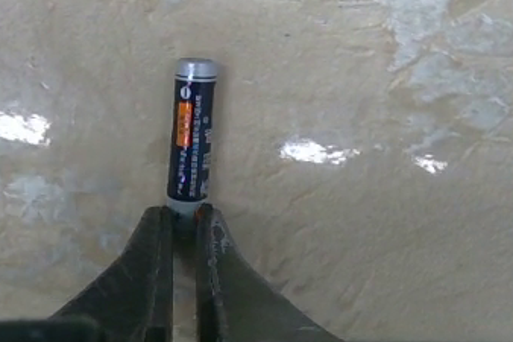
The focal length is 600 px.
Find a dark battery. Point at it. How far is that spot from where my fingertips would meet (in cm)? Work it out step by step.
Where the fingertips would meet: pixel (186, 224), depth ≈ 14.9 cm
Dark battery: pixel (195, 131), depth ≈ 14.1 cm
Ahead = object depth - fingertip depth = 14.1 - 14.9 = -0.8 cm
Right of the fingertips ≈ 0.2 cm
Down from the fingertips ≈ -2.3 cm
Total distance = sqrt(ahead^2 + right^2 + down^2) = sqrt((-0.8)^2 + 0.2^2 + (-2.3)^2) = 2.4 cm
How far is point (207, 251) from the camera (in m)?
0.111
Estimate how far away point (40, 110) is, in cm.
14.7
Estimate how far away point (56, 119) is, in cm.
14.7
